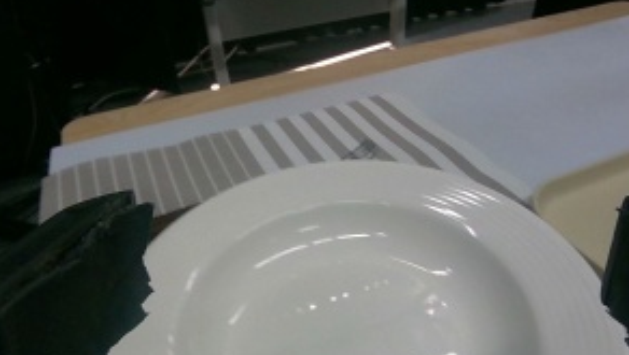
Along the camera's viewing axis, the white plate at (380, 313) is 22cm out.
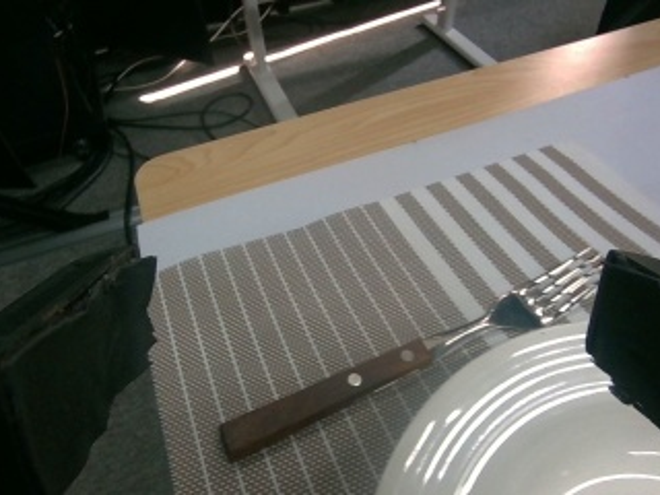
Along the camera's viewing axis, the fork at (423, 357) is 20cm out.
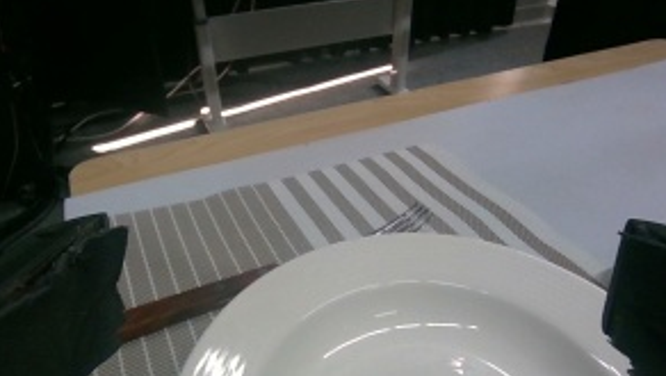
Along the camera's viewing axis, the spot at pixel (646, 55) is 66cm out.
